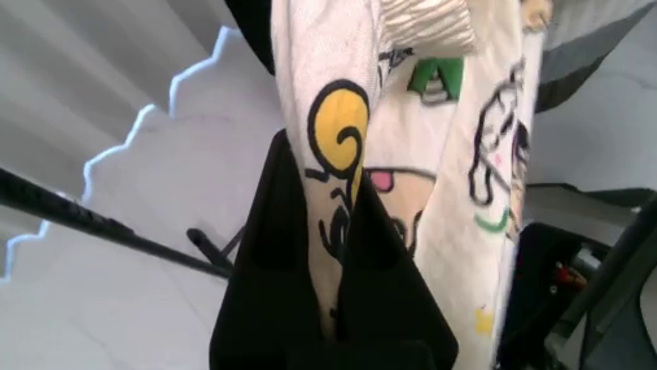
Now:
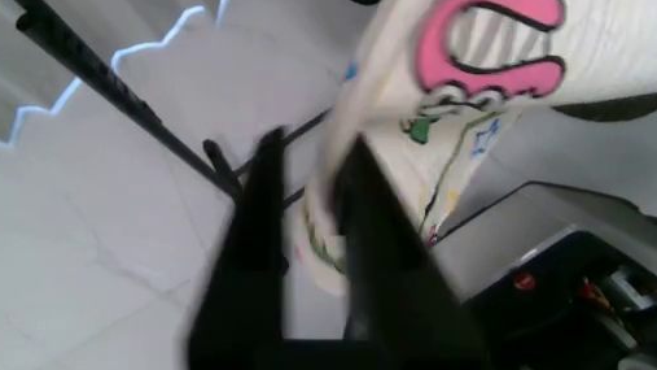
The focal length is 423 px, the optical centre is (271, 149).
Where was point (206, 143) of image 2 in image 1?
[190, 232]
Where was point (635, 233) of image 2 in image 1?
[580, 210]
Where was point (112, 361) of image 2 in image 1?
out of view
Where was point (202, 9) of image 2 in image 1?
[154, 107]
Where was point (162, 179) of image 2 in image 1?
[157, 275]
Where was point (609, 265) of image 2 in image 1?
[574, 246]
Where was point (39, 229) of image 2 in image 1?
[51, 357]
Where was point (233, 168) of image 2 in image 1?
[221, 248]
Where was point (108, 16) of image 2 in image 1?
[72, 137]
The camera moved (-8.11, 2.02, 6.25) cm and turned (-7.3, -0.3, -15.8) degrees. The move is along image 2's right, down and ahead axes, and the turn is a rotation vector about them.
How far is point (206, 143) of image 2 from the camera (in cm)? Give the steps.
Match in image 1: (190, 232)
Lens distortion: small
With the camera's turn undone = (190, 232) rotated by (7.3, 0.3, 15.8) degrees = (181, 153)
Shift in x = 181 - 206 = -25 px
Pixels from centre = 181 - 271 = -90 px
Depth = (focal length × move right - pixels from centre × move ahead) / shift = (423 × (-8.11) - (-90) × 6.25) / (-25) = (-3430.53 - (-562.5)) / (-25) = -2868.03 / (-25) = 114.7 cm
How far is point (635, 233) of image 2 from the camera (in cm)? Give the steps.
Match in image 1: (580, 210)
Lens distortion: small
With the camera's turn undone = (580, 210) rotated by (7.3, 0.3, 15.8) degrees = (556, 237)
Shift in x = 556 - 635 = -79 px
Pixels from centre = 556 - 271 = 285 px
Depth = (focal length × move right - pixels from centre × move ahead) / shift = (423 × (-8.11) - 285 × 6.25) / (-79) = (-3430.53 - 1781.25) / (-79) = -5211.78 / (-79) = 66.0 cm
